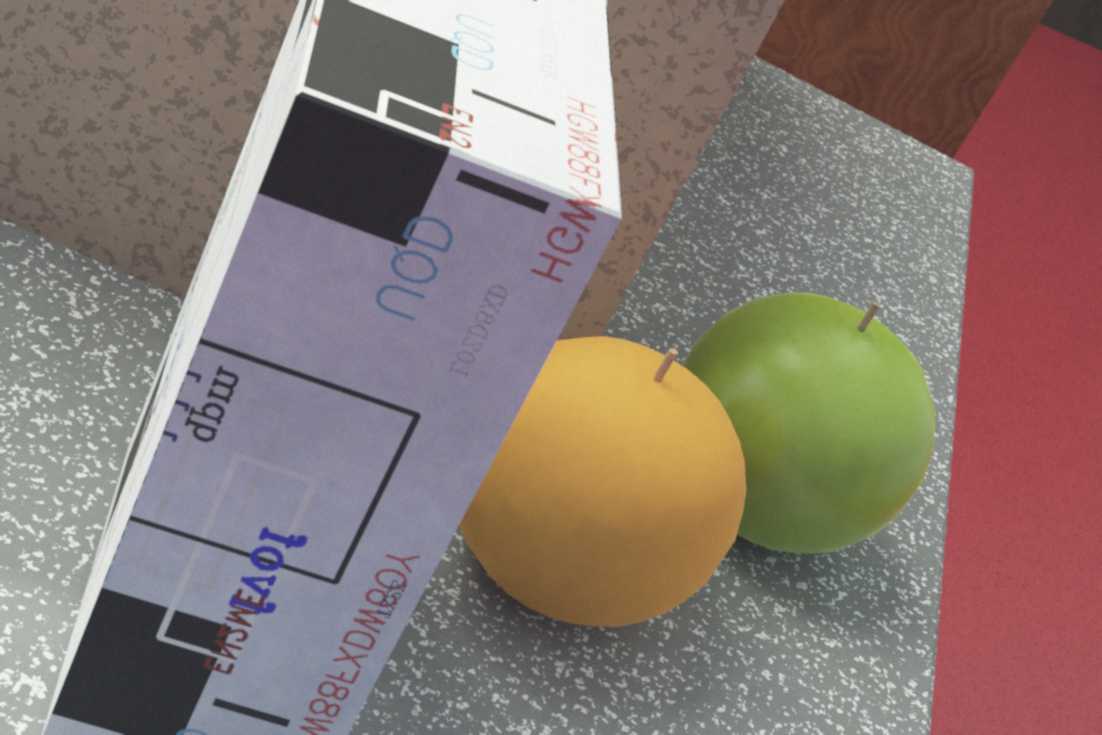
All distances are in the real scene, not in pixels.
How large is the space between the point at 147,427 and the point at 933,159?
569mm

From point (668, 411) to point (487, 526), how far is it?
57 millimetres

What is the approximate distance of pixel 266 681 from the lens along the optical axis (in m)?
0.40

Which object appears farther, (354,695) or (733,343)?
(733,343)

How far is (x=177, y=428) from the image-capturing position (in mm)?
359

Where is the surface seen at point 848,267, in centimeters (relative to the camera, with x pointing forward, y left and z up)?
(77.3, -12.5, 4.2)

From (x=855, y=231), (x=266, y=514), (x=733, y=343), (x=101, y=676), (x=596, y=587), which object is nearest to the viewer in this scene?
(x=266, y=514)

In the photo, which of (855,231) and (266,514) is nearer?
(266,514)

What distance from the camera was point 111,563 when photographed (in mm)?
379

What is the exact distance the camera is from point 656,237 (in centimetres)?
72.2

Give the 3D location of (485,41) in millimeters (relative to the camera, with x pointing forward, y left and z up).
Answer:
(365, 13, 65)

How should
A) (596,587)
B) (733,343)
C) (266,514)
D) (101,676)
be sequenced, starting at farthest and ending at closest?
(733,343) > (596,587) > (101,676) > (266,514)

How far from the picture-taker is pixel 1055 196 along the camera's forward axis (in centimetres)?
322.6

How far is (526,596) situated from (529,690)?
25mm

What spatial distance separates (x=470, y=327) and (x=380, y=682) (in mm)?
155

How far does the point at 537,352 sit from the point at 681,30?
0.17m

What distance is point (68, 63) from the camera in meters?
0.53

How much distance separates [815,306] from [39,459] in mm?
234

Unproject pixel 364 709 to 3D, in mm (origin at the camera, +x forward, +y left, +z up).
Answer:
(460, 47, -86)

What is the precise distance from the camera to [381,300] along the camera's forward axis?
0.34m

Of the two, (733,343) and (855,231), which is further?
(855,231)

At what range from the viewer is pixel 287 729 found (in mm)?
408

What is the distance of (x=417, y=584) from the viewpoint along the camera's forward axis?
0.38 meters
